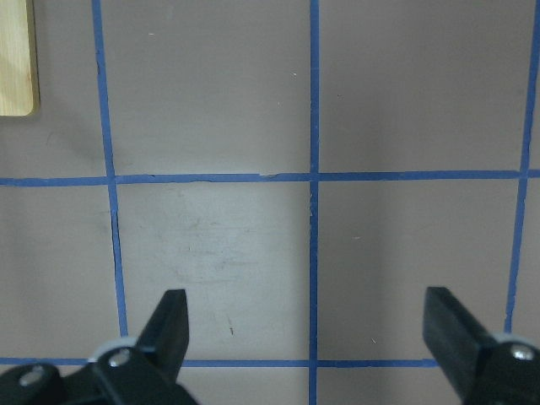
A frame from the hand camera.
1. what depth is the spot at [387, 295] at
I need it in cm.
48.1 centimeters
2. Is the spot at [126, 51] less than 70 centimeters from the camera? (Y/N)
Y
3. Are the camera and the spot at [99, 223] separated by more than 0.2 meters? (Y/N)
Y
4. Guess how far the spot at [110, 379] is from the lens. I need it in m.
0.091 meters
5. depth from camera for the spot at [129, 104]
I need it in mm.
449 millimeters
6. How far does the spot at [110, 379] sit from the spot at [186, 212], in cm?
38.7 centimeters
